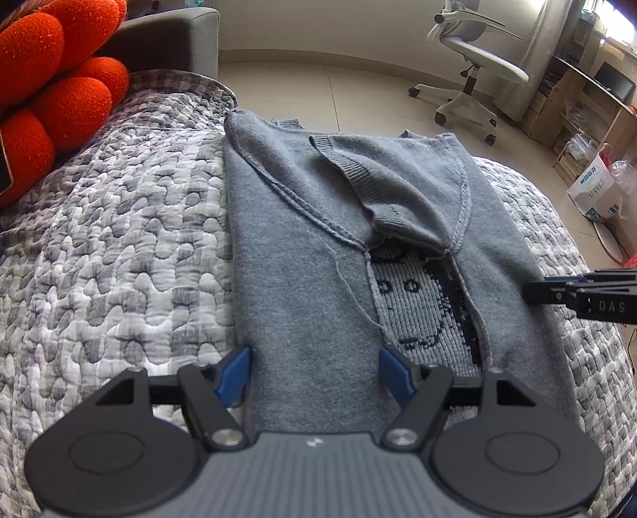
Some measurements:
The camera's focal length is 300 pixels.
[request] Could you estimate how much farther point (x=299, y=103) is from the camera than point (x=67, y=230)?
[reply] ~40.1 in
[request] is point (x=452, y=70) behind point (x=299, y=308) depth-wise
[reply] Yes
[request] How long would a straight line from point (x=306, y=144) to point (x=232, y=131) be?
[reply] ~3.0 in
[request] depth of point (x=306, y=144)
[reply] ~10.9 in
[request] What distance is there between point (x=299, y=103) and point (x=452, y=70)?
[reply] ~51.2 in
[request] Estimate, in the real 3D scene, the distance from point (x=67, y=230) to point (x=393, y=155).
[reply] ~12.4 in
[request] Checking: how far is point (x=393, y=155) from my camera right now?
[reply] ~10.6 in
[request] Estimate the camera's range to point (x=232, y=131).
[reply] ~10.4 in
